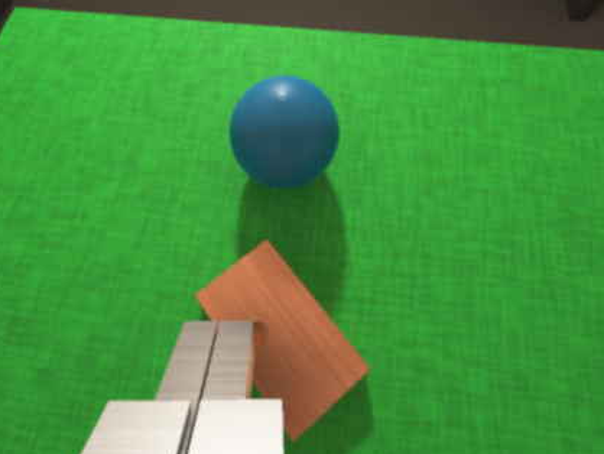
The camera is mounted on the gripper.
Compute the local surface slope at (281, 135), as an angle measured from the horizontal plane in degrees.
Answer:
34
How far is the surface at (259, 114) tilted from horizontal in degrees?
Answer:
25
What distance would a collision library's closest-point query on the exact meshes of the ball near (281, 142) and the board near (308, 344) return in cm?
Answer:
3.1
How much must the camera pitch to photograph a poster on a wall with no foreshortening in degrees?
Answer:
74
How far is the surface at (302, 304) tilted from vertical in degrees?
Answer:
90
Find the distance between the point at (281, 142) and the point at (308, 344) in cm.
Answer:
10.7
